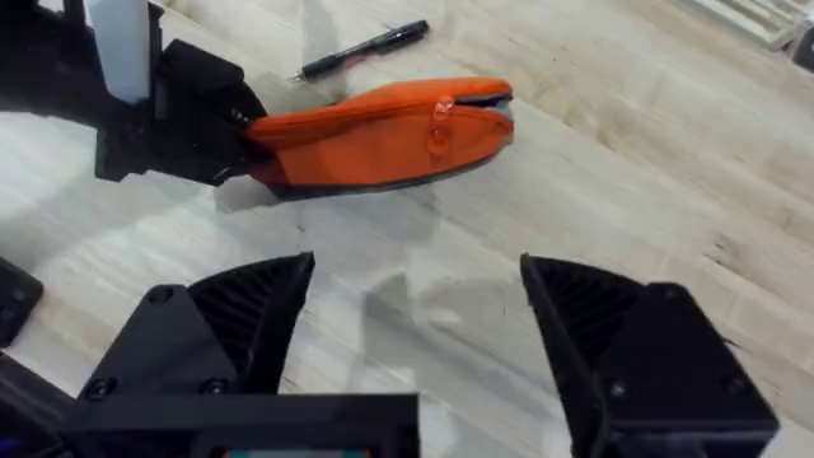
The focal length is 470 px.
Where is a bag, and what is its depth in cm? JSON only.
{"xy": [380, 134], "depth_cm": 36.1}
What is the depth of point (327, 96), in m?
0.45
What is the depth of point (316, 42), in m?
0.45
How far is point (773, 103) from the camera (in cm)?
43.8
